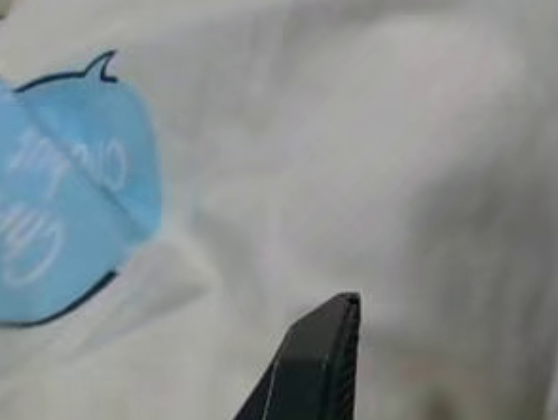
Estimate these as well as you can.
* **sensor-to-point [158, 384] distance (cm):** 14.6
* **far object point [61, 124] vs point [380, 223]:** point [61, 124]
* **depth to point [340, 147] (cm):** 15.1
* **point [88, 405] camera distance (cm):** 14.9
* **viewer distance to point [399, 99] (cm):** 15.1
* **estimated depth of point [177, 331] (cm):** 15.1
